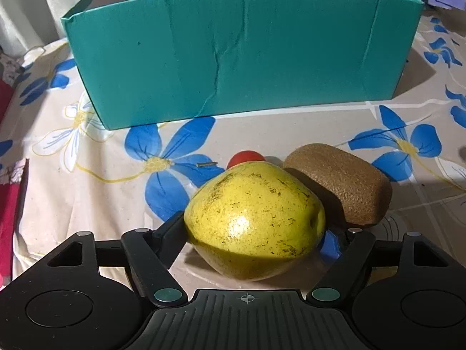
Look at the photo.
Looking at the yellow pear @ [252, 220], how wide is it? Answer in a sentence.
The real width of the yellow pear @ [252, 220] is roughly 5.6 centimeters.

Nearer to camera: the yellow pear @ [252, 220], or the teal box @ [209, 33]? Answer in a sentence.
Comparing the yellow pear @ [252, 220] with the teal box @ [209, 33], the nearer to the camera is the yellow pear.

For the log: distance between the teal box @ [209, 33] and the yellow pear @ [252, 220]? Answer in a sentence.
Measured in 3D, the distance from the teal box @ [209, 33] to the yellow pear @ [252, 220] is 12.6 centimeters.

